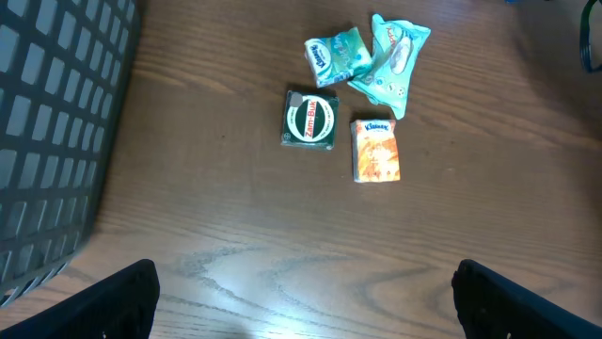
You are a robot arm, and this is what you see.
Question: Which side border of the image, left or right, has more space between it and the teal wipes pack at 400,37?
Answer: Left

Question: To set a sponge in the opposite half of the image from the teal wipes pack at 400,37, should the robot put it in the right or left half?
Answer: Left

